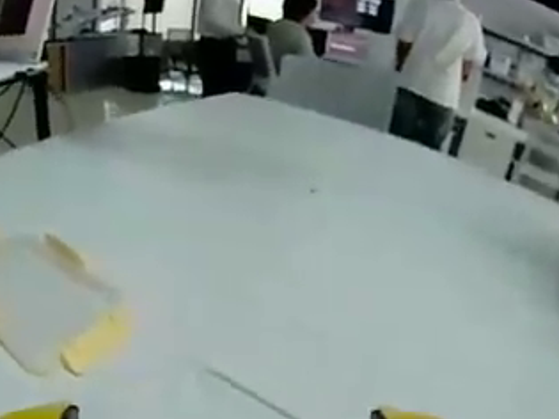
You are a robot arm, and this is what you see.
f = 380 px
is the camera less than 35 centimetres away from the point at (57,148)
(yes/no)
No
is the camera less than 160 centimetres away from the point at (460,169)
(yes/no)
Yes
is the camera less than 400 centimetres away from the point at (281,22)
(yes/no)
Yes
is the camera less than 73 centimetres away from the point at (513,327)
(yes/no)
Yes
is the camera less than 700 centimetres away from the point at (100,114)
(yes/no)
Yes
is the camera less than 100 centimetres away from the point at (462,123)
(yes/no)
No
